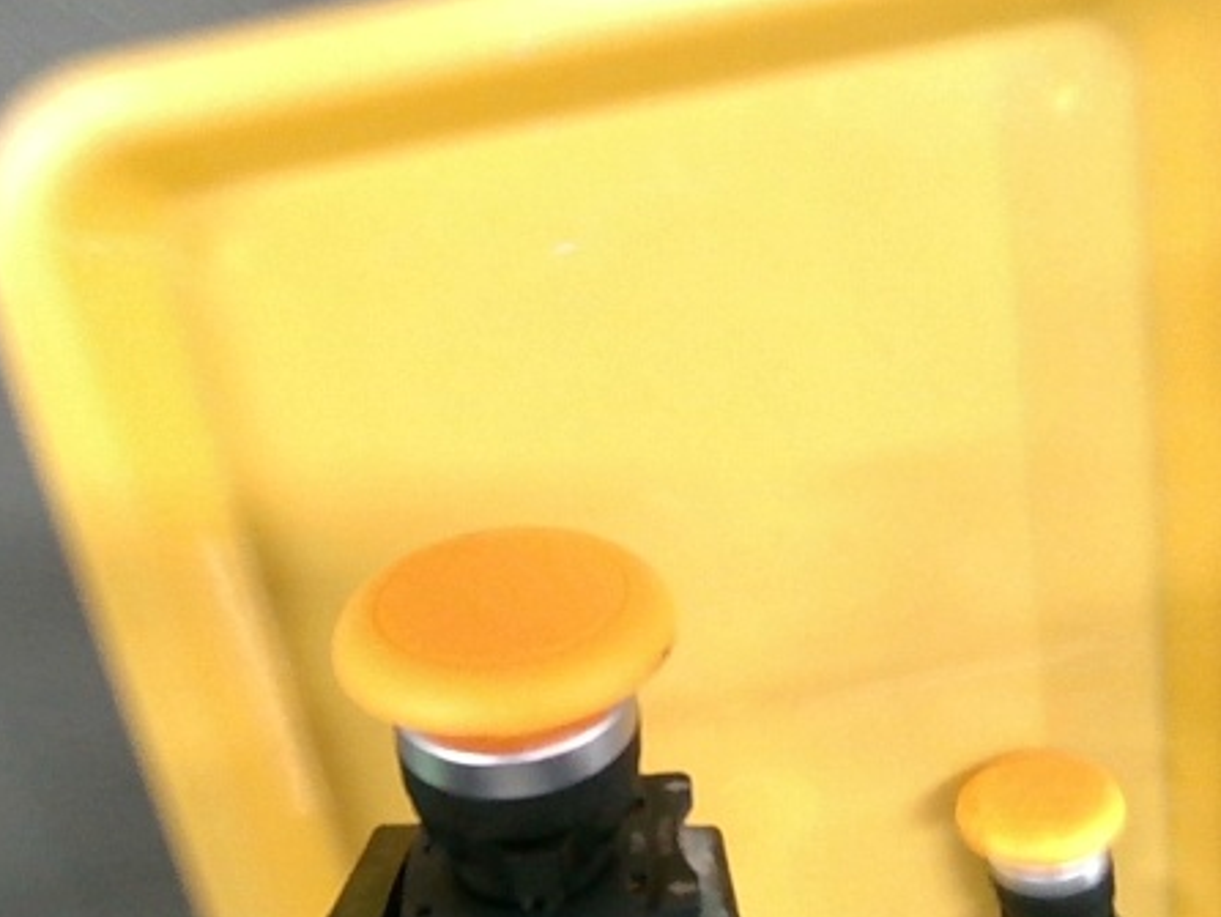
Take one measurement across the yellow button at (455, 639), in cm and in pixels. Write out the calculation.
Real size ≈ 4.0 cm
Edges: (335, 639), (672, 639)
Apparent size = 672 - 335 = 337 px
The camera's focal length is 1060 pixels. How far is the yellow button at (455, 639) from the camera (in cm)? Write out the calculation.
Distance = focal length · real size / apparent size = 1060 · 4.0 / 337 = 12.6 cm
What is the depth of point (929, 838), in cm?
28.3
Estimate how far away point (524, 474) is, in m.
0.251
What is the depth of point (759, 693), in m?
0.269
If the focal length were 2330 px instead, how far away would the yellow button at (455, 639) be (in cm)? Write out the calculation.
Distance = focal length · real size / apparent size = 2330 · 4.0 / 337 = 27.7 cm
